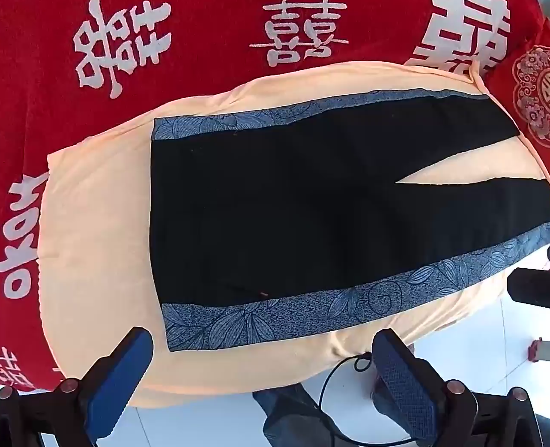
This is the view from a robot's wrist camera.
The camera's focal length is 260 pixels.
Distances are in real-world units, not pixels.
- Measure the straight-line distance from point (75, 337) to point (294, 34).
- 638 mm
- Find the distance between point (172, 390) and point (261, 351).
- 152 mm
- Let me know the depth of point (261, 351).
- 320 mm
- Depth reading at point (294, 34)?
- 394 mm
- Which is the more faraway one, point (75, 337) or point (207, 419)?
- point (207, 419)
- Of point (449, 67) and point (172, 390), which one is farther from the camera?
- point (449, 67)
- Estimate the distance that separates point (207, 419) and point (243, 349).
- 628 mm
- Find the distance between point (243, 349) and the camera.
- 317 mm
